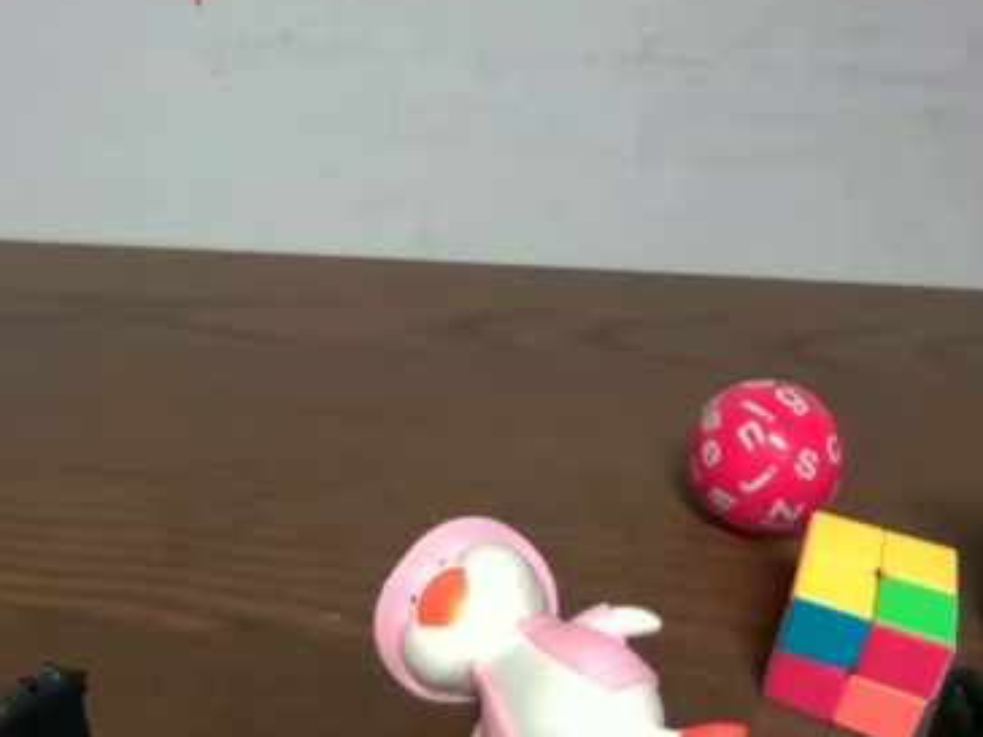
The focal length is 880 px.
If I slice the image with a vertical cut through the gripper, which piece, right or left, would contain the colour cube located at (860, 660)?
right

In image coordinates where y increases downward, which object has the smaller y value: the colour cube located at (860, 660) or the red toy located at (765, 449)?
the red toy

